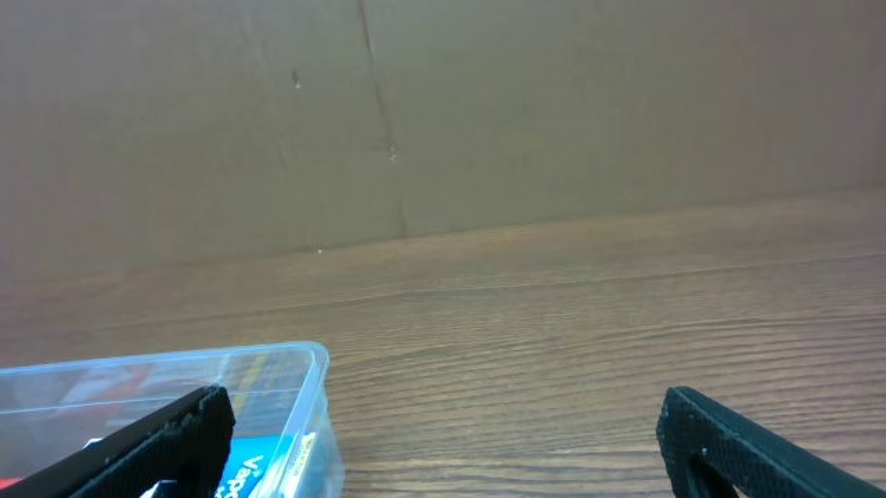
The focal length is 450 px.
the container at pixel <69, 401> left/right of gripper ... Left
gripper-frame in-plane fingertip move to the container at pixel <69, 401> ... Left: 25 cm, down: 15 cm
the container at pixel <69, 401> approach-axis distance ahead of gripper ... 16 cm
